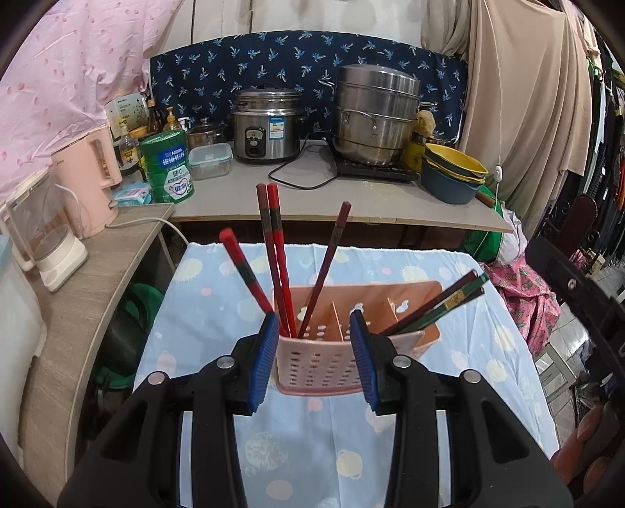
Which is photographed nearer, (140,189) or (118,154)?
(140,189)

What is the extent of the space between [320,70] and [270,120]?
14.86 inches

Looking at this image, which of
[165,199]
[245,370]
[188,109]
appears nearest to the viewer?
[245,370]

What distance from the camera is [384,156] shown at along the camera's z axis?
691mm

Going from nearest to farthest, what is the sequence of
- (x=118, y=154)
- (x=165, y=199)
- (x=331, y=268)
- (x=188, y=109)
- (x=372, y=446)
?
(x=372, y=446) < (x=331, y=268) < (x=165, y=199) < (x=118, y=154) < (x=188, y=109)

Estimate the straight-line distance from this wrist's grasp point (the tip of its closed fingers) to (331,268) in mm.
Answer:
325

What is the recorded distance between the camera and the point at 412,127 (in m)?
0.654

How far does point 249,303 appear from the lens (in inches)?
14.58

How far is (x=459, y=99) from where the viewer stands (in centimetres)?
75.8

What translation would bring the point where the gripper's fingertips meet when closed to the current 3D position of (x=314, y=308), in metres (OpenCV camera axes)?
(0.002, 0.021, 0.112)

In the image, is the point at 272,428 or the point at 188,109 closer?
the point at 272,428

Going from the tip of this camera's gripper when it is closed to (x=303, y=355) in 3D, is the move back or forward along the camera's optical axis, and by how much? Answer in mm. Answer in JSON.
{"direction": "forward", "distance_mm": 70}

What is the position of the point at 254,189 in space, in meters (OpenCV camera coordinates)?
(-0.163, -0.177, 0.634)

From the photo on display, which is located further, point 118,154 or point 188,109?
point 188,109

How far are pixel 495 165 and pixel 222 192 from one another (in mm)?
1227

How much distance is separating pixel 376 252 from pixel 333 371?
0.324 meters

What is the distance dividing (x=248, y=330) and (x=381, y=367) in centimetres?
29.2

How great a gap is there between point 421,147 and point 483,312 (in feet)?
2.148

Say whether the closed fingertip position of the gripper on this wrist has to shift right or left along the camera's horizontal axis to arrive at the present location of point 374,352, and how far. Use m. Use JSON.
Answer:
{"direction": "right", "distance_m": 0.024}

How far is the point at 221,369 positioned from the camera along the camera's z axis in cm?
7.1

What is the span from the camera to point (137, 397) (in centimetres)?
5.2

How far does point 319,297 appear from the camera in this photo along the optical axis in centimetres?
23.6

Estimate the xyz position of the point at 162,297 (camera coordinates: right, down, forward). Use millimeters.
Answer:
(-431, 127, 581)

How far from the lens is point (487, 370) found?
29.0 cm

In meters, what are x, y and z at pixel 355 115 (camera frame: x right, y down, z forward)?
(0.122, -0.401, 0.611)

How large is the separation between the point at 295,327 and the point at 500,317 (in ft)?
1.434

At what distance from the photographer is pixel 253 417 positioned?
0.238m
